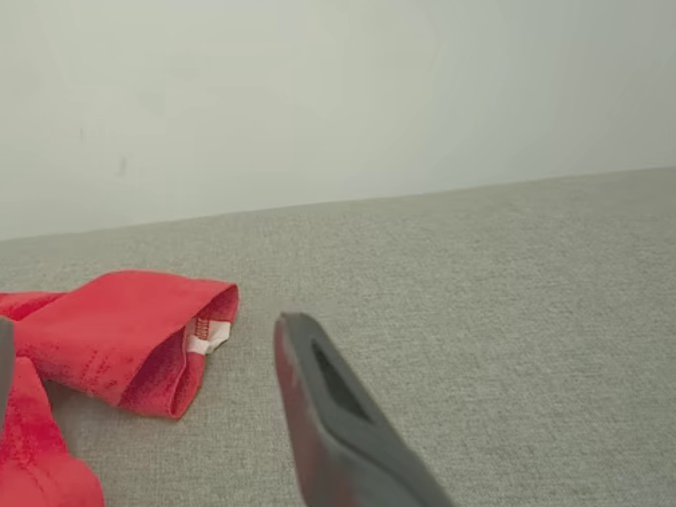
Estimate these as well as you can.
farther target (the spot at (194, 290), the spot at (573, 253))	spot at (573, 253)
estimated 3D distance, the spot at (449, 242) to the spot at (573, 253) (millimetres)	62
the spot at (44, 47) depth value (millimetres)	556
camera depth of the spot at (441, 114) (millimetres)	626
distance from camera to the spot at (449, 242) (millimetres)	401
